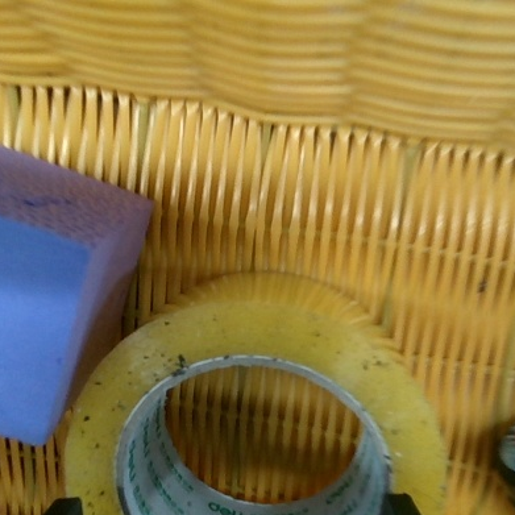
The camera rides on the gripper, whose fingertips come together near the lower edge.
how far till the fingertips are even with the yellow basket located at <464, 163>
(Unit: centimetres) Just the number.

0.7

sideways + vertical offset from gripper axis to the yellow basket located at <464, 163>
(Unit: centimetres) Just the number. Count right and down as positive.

[7.2, -10.8]

